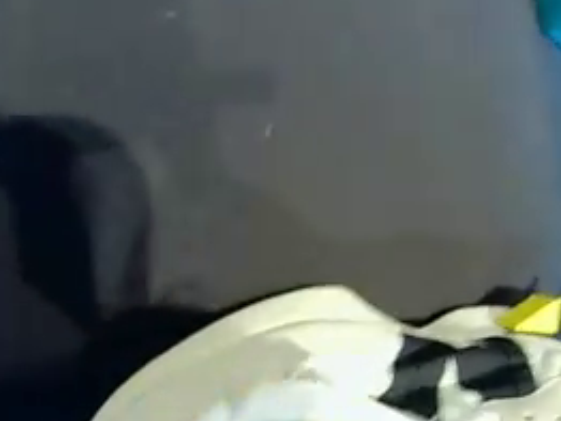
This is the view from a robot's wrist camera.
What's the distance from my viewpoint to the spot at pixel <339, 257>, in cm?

Approx. 20.6 cm.

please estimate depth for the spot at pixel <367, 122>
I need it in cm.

Approx. 21.6 cm.

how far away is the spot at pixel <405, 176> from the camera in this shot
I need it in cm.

Approx. 23.0 cm.

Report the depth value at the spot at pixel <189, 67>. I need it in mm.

Approx. 170 mm.

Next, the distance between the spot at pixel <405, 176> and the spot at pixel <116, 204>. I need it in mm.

Approx. 145 mm.

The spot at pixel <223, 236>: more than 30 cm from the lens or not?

No.

